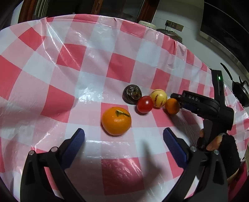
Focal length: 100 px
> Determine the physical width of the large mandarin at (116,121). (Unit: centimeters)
4.4 cm
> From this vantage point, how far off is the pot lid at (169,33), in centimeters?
65.2 cm
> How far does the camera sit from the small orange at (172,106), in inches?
8.0 in
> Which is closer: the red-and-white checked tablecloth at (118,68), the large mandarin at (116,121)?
The large mandarin
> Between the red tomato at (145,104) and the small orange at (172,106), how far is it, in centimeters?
7.6 cm
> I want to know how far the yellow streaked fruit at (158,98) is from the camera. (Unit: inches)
8.0 in
